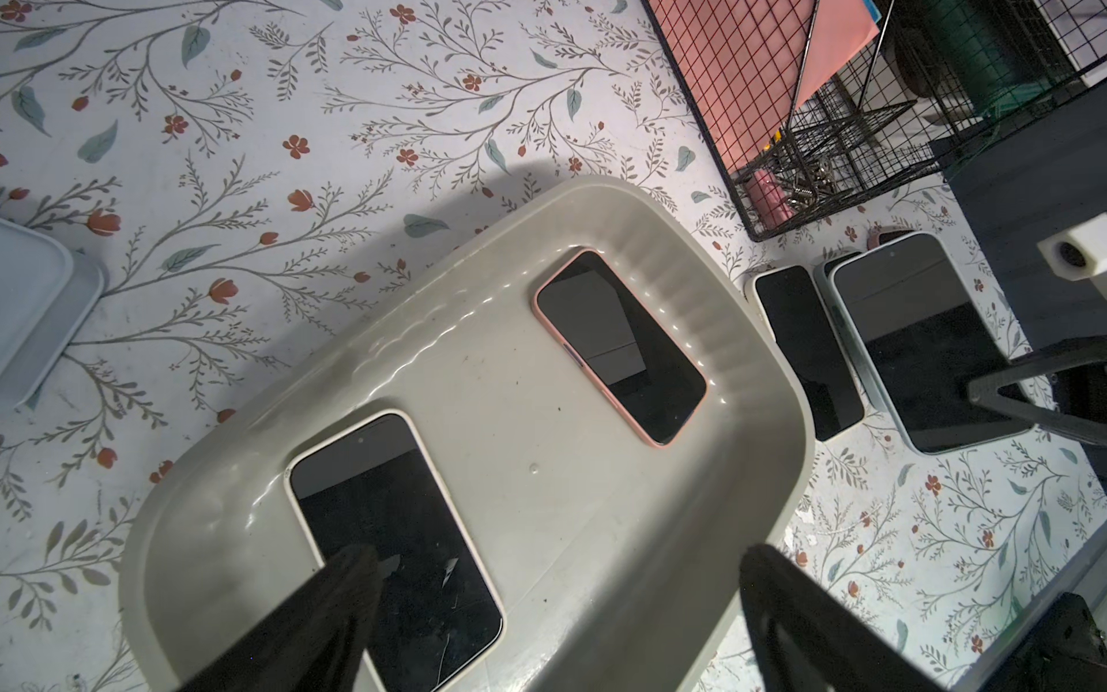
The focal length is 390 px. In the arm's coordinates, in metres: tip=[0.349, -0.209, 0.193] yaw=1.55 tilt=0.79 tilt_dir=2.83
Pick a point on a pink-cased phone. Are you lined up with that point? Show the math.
Pink-cased phone: pixel (590, 373)
Spot straight below the gripper: (482, 503)
Gap right in the image ≈ 0.076 m
Gap up in the image ≈ 0.084 m
Image right, in the arm's axes = (cos(yaw), sin(yaw)) = (cos(1.55), sin(1.55)) = (0.021, 1.000)
Image up, in the arm's axes = (-sin(yaw), cos(yaw)) = (-1.000, 0.021)
Move = gap right × image right + gap up × image up = 0.076 × (0.021, 1.000) + 0.084 × (-1.000, 0.021) = (-0.082, 0.078) m
Goal = tip + move = (0.349, -0.209) + (-0.082, 0.078) = (0.267, -0.131) m
Distance to move = √((-0.082)² + 0.078²) = 0.113 m
Lined up (within 0.02 m)? 0.113 ≥ 0.02, so no
